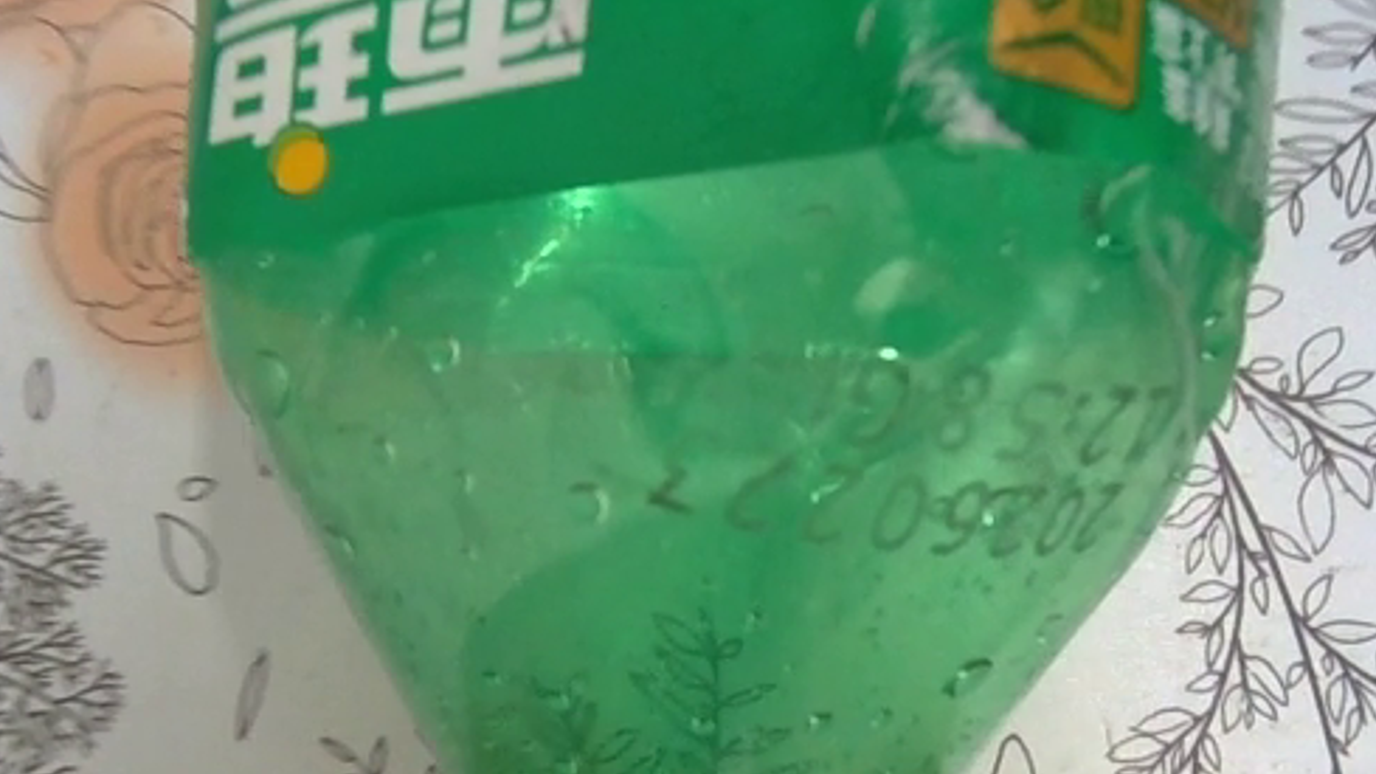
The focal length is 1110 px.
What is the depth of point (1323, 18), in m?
0.10
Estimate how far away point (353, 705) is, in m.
0.11
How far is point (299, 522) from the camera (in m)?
0.11
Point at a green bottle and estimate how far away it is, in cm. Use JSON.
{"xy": [727, 263], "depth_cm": 5.5}
